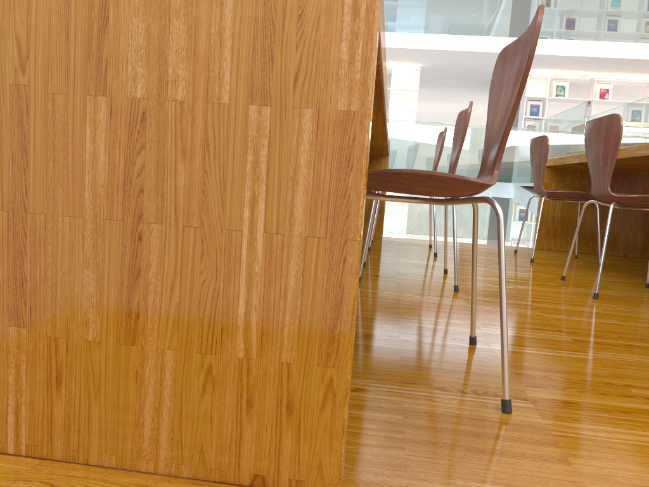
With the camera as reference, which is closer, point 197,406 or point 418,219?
point 197,406

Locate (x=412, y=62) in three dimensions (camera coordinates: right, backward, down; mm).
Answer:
(1439, -9149, -2946)

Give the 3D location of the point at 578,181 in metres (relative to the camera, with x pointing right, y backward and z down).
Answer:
(1.69, -3.73, -0.41)

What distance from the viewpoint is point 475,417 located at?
3.08 ft

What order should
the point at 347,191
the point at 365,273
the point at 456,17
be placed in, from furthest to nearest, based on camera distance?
the point at 456,17 > the point at 365,273 > the point at 347,191

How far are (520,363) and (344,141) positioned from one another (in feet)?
2.78

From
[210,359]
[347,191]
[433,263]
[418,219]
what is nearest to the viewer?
[347,191]

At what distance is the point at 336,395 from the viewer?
2.15 ft

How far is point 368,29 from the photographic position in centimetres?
61

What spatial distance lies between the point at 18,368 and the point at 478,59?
8904 mm

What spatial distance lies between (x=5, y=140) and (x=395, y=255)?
240cm

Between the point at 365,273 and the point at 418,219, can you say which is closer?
the point at 365,273

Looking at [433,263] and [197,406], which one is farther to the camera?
[433,263]

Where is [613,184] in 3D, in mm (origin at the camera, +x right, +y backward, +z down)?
(1907, -3704, -386)

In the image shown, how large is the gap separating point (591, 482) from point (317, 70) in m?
0.64

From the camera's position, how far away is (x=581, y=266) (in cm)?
308

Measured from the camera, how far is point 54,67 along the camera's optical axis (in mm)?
653

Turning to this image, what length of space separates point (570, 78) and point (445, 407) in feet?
31.1

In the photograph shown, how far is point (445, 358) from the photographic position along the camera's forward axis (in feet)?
4.10

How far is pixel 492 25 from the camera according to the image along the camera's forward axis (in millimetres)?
8153

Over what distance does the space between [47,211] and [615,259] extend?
11.7ft

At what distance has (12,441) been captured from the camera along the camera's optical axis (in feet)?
2.34

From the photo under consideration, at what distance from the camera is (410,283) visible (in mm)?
2165
